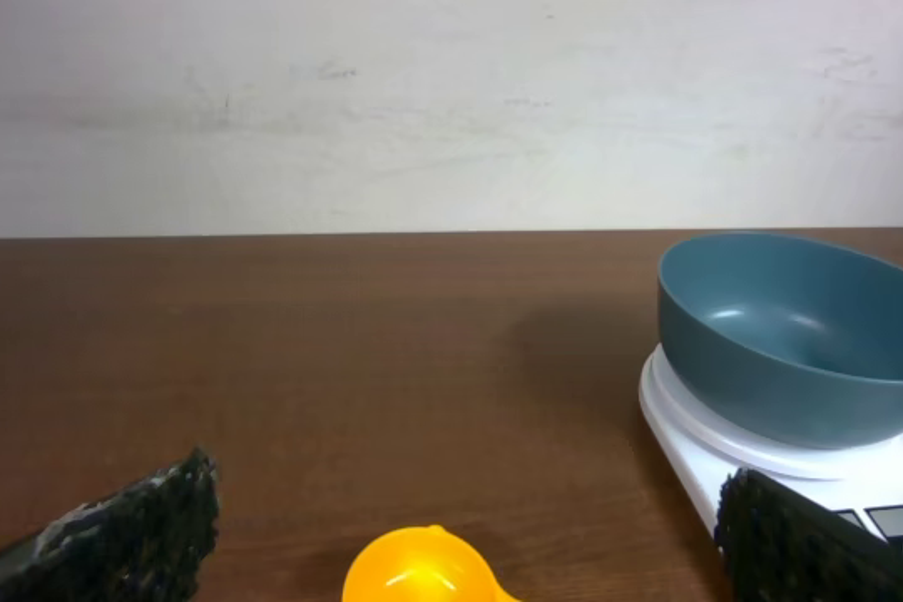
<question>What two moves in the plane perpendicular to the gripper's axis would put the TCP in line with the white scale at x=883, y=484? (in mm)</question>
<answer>222 millimeters to the right, then 146 millimeters down</answer>
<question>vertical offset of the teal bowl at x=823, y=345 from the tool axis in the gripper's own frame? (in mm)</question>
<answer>115 millimeters down</answer>
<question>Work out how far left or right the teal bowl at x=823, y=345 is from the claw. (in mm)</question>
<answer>235 millimeters to the right</answer>
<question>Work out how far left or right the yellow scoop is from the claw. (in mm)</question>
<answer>26 millimeters to the left</answer>
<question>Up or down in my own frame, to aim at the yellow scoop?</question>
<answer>down</answer>
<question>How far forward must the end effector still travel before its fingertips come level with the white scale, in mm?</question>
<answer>149 millimeters</answer>
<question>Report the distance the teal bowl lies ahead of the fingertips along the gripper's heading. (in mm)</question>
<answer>246 millimeters</answer>
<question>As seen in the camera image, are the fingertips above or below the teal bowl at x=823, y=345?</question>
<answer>below</answer>
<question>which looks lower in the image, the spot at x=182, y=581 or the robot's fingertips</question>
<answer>the spot at x=182, y=581</answer>
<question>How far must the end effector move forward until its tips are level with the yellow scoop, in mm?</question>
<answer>95 millimeters</answer>
